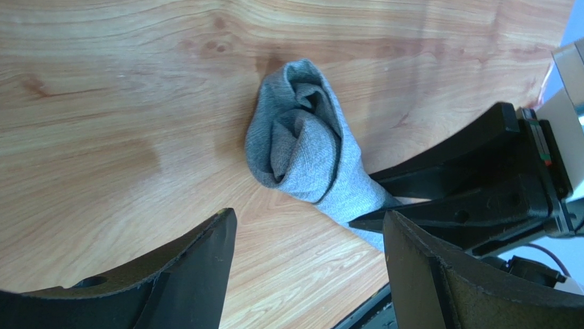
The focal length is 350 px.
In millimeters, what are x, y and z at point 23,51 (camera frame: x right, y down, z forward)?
(-91, -38, 122)

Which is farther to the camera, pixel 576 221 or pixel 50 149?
pixel 576 221

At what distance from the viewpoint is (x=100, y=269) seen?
0.164 meters

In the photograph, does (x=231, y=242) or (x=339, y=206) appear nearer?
(x=231, y=242)

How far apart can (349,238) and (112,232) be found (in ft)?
0.661

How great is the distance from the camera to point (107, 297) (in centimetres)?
5.7

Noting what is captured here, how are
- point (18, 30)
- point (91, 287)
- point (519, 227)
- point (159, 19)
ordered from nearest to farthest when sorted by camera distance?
1. point (91, 287)
2. point (18, 30)
3. point (159, 19)
4. point (519, 227)

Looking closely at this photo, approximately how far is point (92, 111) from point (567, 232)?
9.17 inches

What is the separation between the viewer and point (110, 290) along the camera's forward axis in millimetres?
66

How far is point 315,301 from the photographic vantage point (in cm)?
30.4

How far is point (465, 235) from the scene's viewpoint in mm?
215

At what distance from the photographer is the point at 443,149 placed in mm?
225

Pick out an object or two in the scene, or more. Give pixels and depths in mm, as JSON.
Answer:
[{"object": "napkin", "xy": [301, 144], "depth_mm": 185}]

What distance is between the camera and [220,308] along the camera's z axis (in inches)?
4.86

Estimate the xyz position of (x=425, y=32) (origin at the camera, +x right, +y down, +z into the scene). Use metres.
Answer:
(0.112, -0.111, 0.285)

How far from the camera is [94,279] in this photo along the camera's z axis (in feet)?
0.255

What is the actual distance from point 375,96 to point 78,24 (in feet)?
0.647

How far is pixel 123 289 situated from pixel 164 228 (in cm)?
12.0
